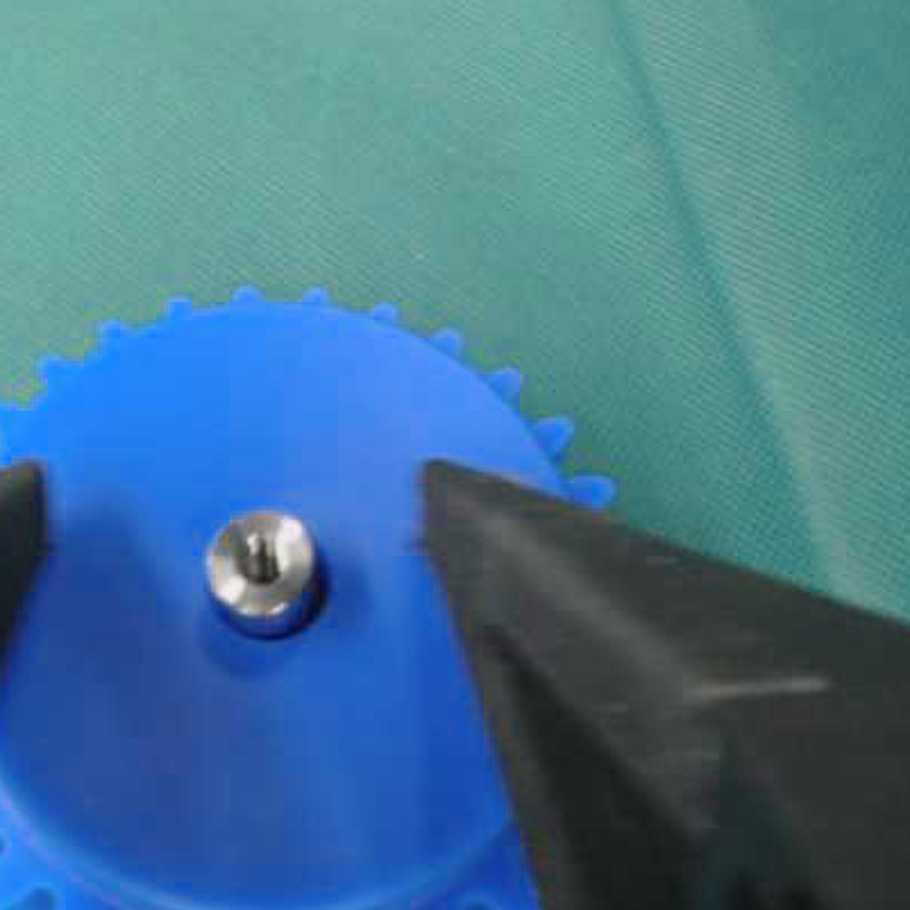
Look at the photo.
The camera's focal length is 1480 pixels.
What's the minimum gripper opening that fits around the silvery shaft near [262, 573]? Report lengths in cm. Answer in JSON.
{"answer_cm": 1.1}
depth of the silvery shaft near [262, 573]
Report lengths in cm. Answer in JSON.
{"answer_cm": 15.0}
